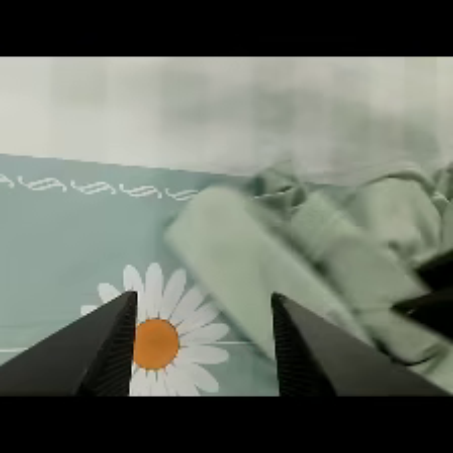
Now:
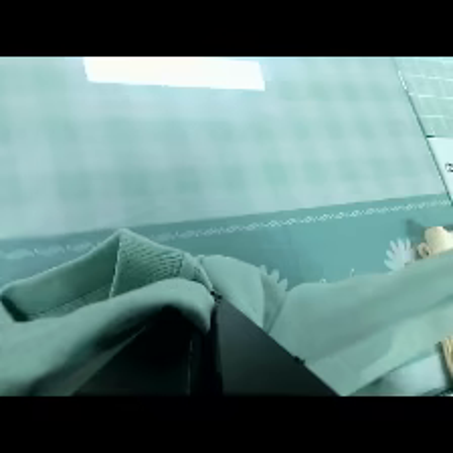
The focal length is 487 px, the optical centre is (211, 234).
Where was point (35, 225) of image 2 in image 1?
[208, 137]
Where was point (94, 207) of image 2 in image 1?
[289, 128]
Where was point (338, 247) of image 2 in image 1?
out of view
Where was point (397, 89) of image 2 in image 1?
out of view
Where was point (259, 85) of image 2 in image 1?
out of view
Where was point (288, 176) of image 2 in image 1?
out of view
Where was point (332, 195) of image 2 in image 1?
out of view
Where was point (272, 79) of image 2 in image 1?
out of view
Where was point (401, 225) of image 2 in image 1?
out of view
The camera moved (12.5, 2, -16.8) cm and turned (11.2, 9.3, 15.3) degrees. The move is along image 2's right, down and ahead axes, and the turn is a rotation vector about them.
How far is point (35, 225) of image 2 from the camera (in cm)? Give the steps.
Match in image 1: (208, 137)
Lens distortion: small
Corrected for the turn = (208, 137) rotated by (-11.2, -9.3, -15.3) degrees = (117, 246)
Parallax in x = 117 - 35 = 82 px
Pixels from centre = 117 - 211 = -94 px
Depth = (focal length × move right - pixels from centre × move ahead) / parallax = (487 × 12.5 - (-94) × (-16.8)) / 82 = (6087.5 - 1579.2) / 82 = 4508.3 / 82 = 55.0 cm
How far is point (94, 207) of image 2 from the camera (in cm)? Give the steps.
Match in image 1: (289, 128)
Lens distortion: small
Corrected for the turn = (289, 128) rotated by (-11.2, -9.3, -15.3) degrees = (192, 219)
Parallax in x = 192 - 94 = 98 px
Pixels from centre = 192 - 211 = -19 px
Depth = (focal length × move right - pixels from centre × move ahead) / parallax = (487 × 12.5 - (-19) × (-16.8)) / 98 = (6087.5 - 319.2) / 98 = 5768.3 / 98 = 58.9 cm
